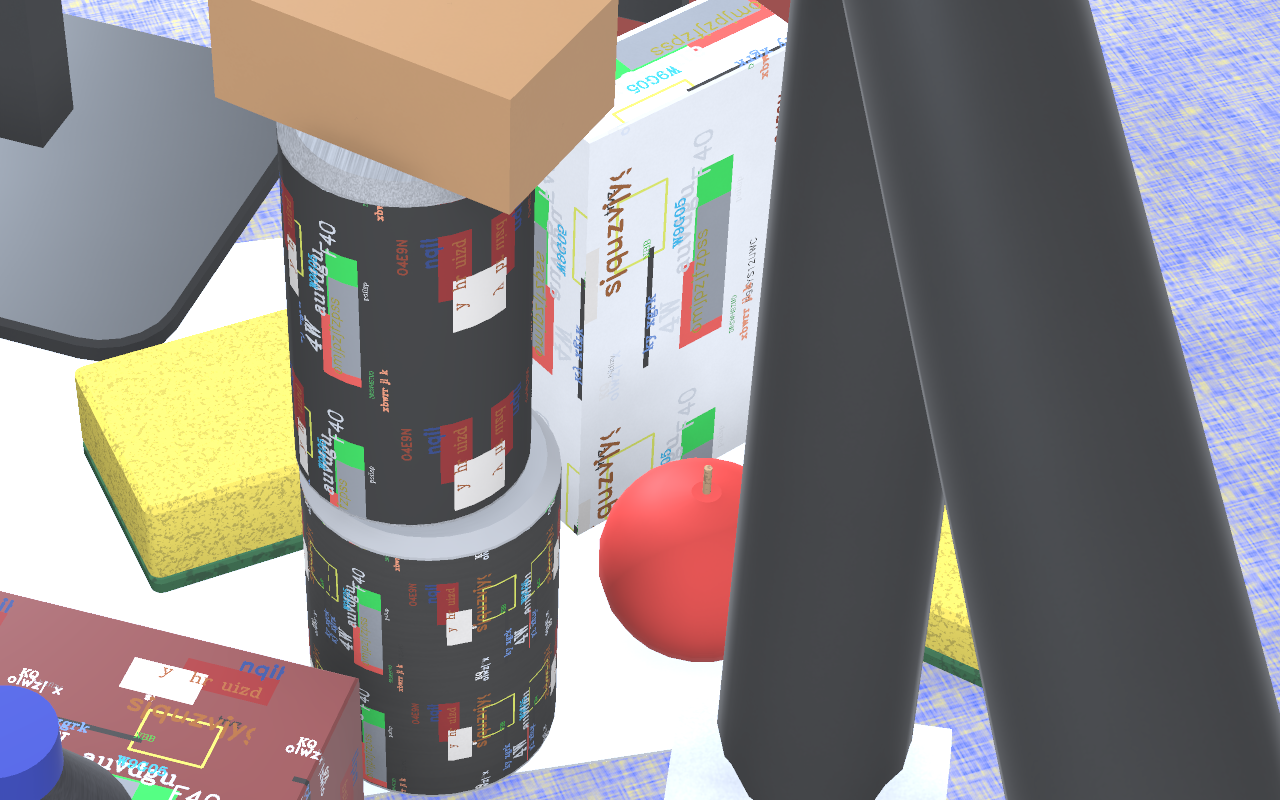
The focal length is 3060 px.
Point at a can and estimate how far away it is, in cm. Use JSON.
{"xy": [443, 630], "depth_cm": 85.7}
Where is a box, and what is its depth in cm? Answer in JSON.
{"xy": [658, 254], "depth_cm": 93.4}
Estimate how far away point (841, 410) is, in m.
0.637
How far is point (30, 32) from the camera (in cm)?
107.9
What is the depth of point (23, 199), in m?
1.092
